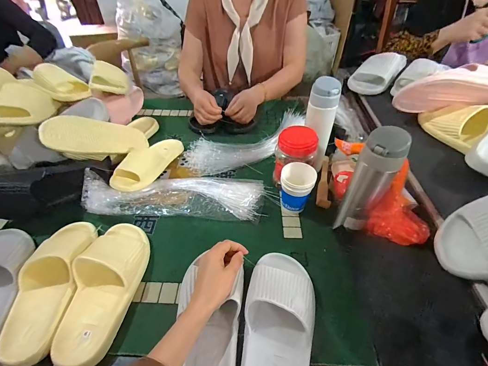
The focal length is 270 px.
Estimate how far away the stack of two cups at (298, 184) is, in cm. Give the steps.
Endpoints: (298, 162), (298, 213)
Actual span ≈ 11.1 cm
Span in the image = 213 - 162 = 51 px
Distance from the camera = focal length * actual span / span in the image = 270 * 11.1 / 51 = 58.8 cm
